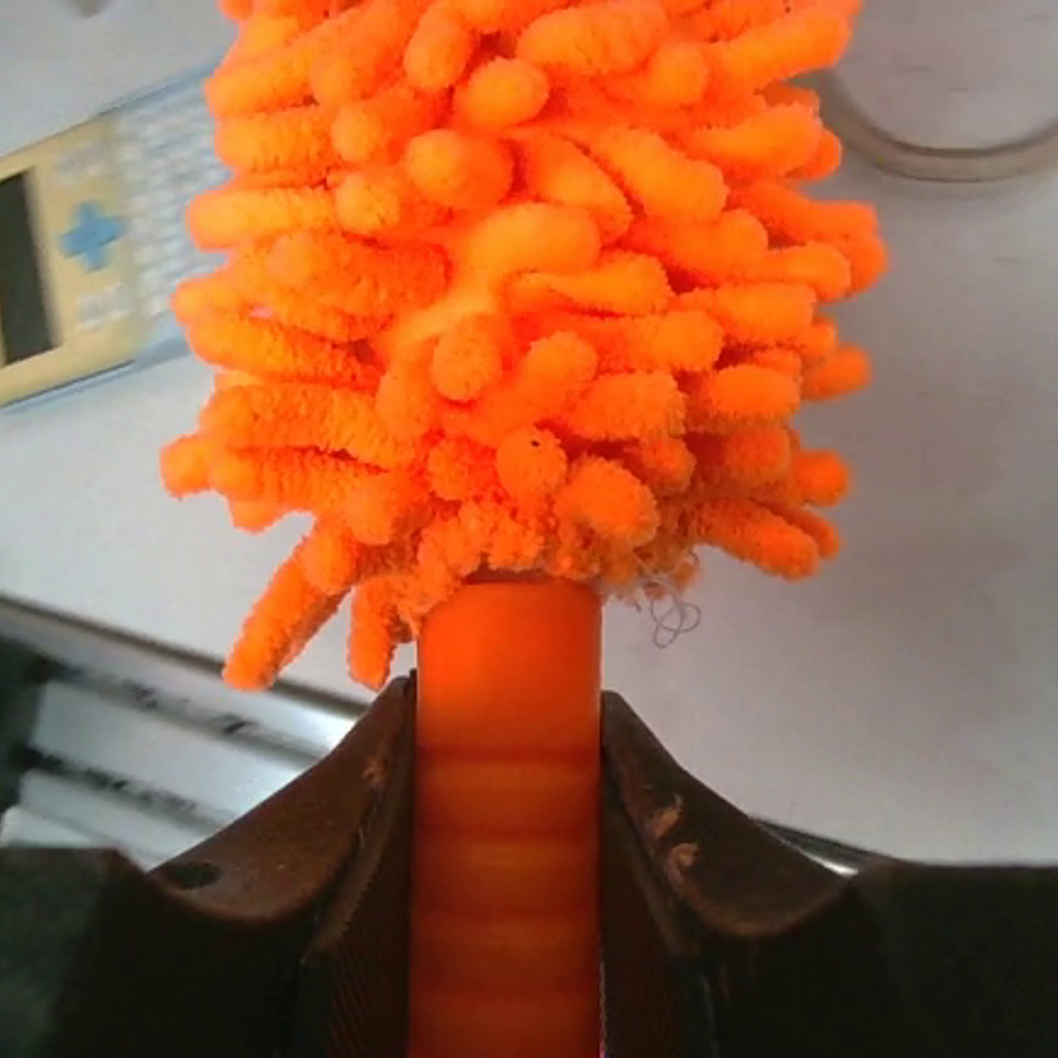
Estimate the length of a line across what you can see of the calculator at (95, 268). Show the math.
Real span ≈ 7.8 cm
Opposite edges: (59, 135), (123, 370)
Apparent span = √((123 − 59)² + (370 − 135)²) = 244 px
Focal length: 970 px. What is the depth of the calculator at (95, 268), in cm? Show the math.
Depth = focal length × real span ÷ apparent span = 970 × 7.8 ÷ 244 = 31.0 cm
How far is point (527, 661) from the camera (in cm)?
12.0
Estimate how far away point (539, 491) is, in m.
0.11
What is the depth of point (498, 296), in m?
0.12
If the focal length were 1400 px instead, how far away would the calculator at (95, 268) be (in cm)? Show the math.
Depth = focal length × real span ÷ apparent span = 1400 × 7.8 ÷ 244 = 44.8 cm
